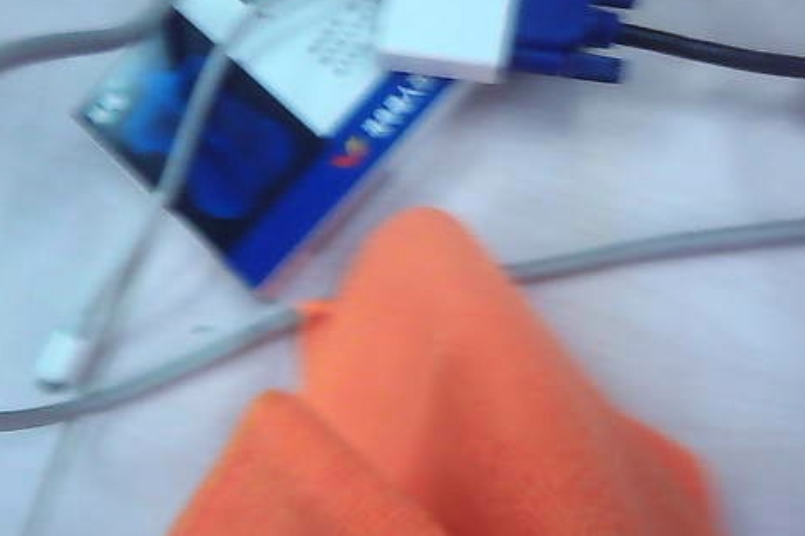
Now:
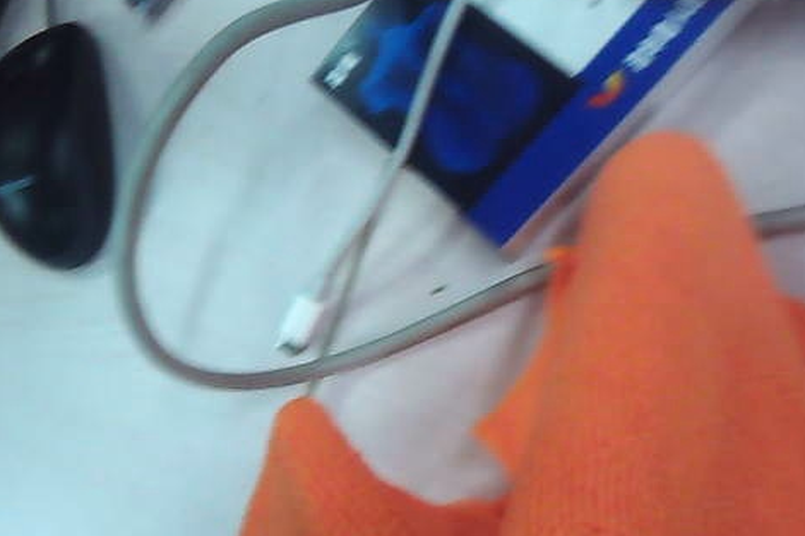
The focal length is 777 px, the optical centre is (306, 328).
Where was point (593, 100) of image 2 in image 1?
[337, 159]
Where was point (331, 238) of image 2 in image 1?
[94, 275]
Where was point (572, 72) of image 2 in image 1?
[320, 132]
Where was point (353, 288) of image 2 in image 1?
[113, 327]
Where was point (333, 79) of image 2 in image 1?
[97, 116]
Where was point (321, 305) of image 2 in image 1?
[82, 343]
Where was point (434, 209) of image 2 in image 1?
[196, 252]
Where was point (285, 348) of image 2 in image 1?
[44, 386]
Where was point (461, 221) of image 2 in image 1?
[222, 264]
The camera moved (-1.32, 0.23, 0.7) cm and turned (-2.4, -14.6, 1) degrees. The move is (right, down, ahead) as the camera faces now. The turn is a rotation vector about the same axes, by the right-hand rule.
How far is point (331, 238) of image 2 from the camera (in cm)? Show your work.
Same point in image 1: (94, 275)
Lens distortion: small
With the camera's turn undone = (94, 275) rotated by (2.4, 14.6, -1) degrees = (296, 246)
Disparity in x = 296 − 331 = -35 px
Pixels from centre = 296 − 306 = -10 px
Depth = (focal length × move right − pixels from centre × move ahead) / disparity = (777 × (-1.32) − (-10) × 0.7) / (-35) = (-1025.64 − (-7)) / (-35) = -1018.64 / (-35) = 29.1 cm
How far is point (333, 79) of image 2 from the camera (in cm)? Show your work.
Same point in image 1: (97, 116)
Lens distortion: small
With the camera's turn undone = (97, 116) rotated by (2.4, 14.6, -1) degrees = (295, 91)
Disparity in x = 295 − 333 = -38 px
Pixels from centre = 295 − 306 = -11 px
Depth = (focal length × move right − pixels from centre × move ahead) / disparity = (777 × (-1.32) − (-11) × 0.7) / (-38) = (-1025.64 − (-7.7)) / (-38) = -1017.94 / (-38) = 26.8 cm
